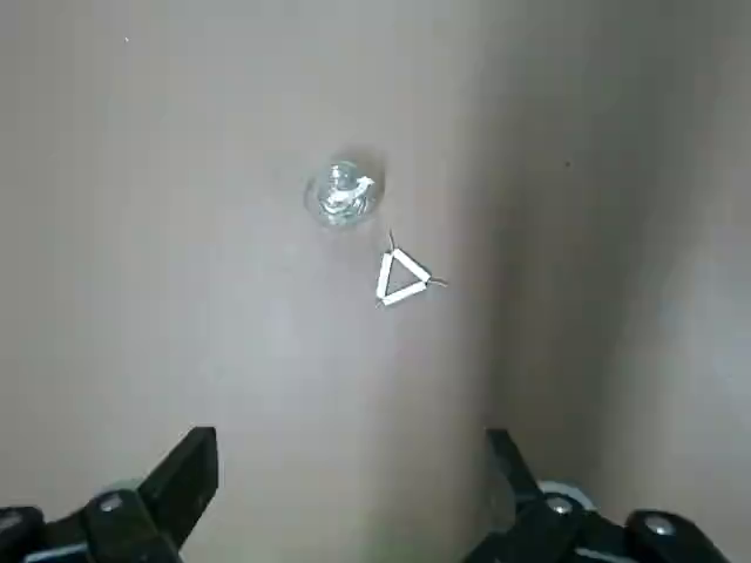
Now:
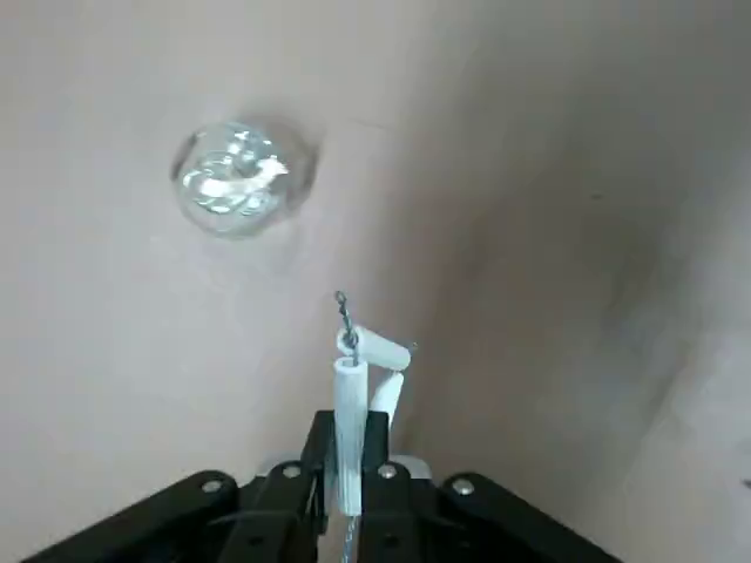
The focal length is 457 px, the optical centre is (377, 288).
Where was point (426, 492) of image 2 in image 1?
on the gripper
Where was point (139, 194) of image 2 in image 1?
[284, 215]
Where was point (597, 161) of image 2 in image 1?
[572, 134]
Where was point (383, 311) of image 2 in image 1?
[450, 262]
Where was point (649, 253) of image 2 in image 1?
[624, 188]
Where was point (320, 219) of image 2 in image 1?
[399, 209]
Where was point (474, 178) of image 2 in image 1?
[493, 162]
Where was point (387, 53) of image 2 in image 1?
[424, 97]
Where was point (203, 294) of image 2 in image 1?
[331, 273]
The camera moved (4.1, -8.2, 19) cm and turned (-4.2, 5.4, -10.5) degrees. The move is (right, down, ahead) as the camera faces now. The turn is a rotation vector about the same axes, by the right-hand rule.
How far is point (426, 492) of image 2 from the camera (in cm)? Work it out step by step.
Same point in image 1: it moves with the camera, so can't triangulate
Depth by eye ~ 10.7 cm
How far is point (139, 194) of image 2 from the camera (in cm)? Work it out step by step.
Same point in image 1: (284, 215)
Lens distortion: small
Corrected for the turn = (284, 215) rotated by (4.2, -5.4, 10.5) degrees = (255, 158)
Disparity in x = 255 - 139 = 116 px
Pixels from centre = 255 - 377 = -122 px
Depth = (focal length * move right - pixels from centre * move ahead) / disparity = (457 * 4.1 - (-122) * 19) / 116 = (1873.7 - (-2318)) / 116 = 4191.7 / 116 = 36.1 cm
